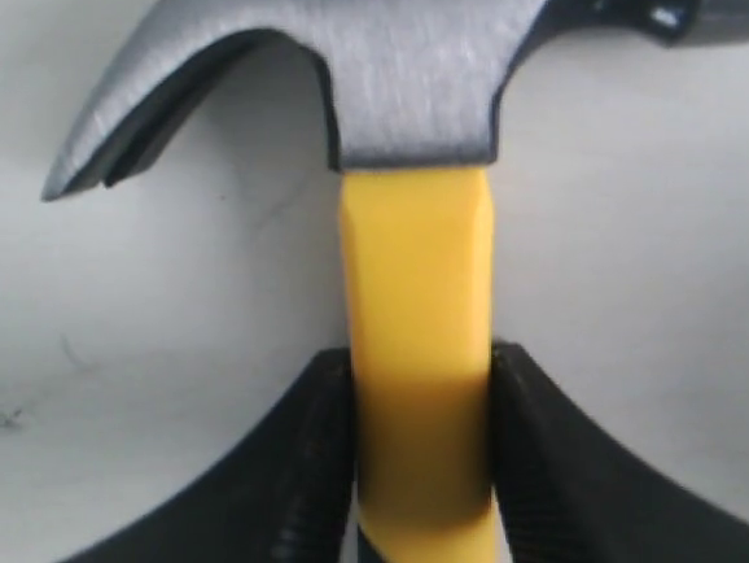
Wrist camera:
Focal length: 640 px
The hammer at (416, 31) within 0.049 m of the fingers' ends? nope
